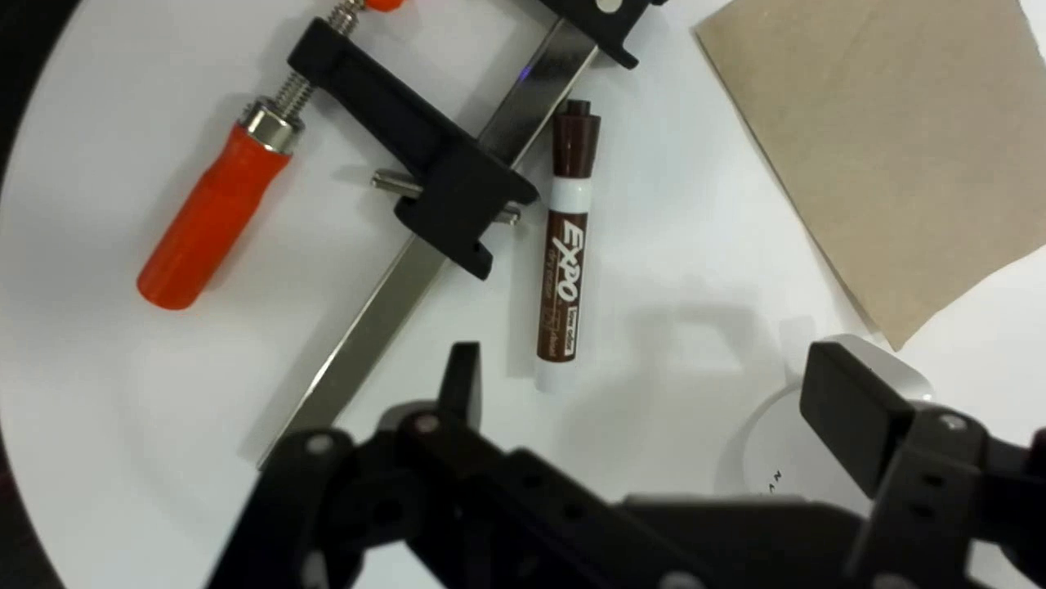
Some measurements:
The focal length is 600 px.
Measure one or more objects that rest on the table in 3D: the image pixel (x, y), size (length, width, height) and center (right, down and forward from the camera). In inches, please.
- brown Expo marker: [576, 131], [4.4, 0.6, 0.8], [0.6, -0.6, 9.3] in

